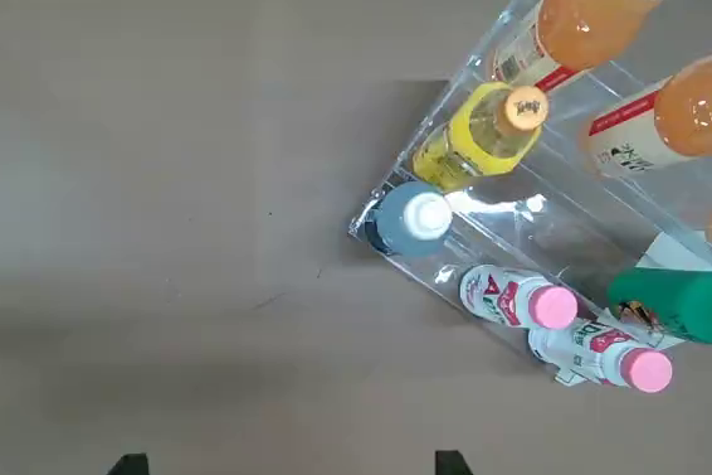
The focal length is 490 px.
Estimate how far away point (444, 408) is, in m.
0.648
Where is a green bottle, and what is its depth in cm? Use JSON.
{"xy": [678, 301], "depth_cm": 43.4}
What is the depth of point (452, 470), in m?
0.124
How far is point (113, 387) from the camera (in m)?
0.637
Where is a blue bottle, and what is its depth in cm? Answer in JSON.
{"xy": [406, 224], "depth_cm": 41.1}
